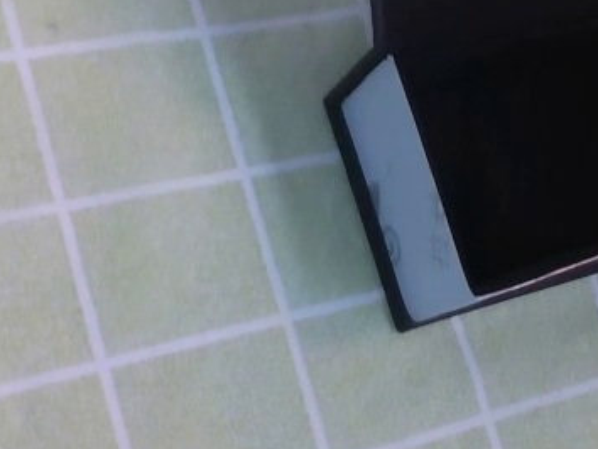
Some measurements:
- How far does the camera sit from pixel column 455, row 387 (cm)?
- 26.8cm
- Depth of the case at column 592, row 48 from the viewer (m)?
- 0.260m
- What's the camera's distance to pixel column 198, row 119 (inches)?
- 10.5in
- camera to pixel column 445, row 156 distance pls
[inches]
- 9.5in
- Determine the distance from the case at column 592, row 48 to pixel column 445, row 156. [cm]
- 5.3cm
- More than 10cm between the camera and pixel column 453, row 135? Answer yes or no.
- yes
